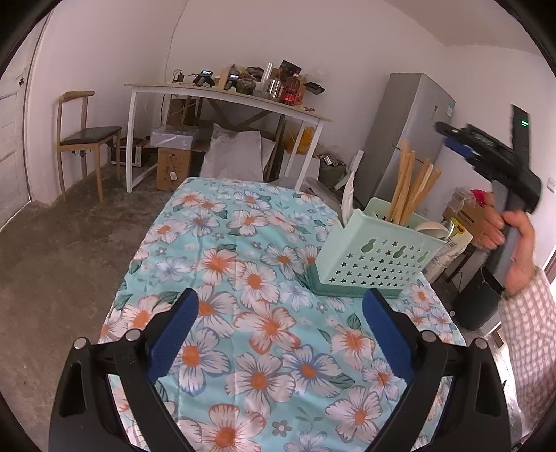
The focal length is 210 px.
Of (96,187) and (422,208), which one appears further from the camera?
(422,208)

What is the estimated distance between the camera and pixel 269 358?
0.603ft

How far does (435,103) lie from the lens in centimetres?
134.9

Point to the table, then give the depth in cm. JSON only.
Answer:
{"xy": [215, 250], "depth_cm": 27.6}

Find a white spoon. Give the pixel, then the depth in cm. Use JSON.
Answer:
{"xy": [348, 198], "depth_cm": 23.0}

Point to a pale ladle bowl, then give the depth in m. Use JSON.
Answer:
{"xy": [431, 228], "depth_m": 0.222}

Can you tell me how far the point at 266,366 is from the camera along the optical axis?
17.5cm

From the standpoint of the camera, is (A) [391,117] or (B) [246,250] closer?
(B) [246,250]

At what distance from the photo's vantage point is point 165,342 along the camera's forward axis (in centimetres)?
7.0

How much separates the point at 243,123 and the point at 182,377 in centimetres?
197.6

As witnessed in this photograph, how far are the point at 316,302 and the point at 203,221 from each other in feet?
0.69

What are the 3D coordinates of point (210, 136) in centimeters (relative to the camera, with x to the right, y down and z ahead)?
(-49.6, -71.7, 139.7)

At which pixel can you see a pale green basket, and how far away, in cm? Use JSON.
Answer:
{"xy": [372, 257], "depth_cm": 26.0}

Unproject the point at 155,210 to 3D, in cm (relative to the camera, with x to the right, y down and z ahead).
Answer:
(-70.9, -13.5, 108.6)

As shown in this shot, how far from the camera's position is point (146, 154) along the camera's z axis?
147.4 cm

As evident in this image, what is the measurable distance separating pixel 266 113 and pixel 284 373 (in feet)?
6.34

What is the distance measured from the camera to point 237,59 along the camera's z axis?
1.58m

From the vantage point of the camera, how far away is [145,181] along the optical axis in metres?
1.30

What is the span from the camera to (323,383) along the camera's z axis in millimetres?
175

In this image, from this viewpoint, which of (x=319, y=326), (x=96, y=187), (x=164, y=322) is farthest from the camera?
(x=96, y=187)

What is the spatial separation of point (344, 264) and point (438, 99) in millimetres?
2254
